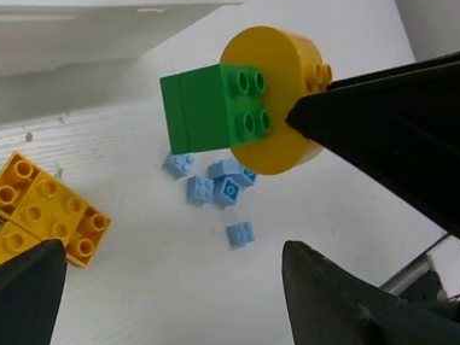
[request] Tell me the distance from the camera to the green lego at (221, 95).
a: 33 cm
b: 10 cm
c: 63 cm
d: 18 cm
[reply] d: 18 cm
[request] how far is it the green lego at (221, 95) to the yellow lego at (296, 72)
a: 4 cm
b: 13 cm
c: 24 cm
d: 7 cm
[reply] a: 4 cm
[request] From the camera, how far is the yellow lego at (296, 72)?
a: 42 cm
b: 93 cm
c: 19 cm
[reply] c: 19 cm
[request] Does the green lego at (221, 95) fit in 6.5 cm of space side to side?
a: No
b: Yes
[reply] b: Yes
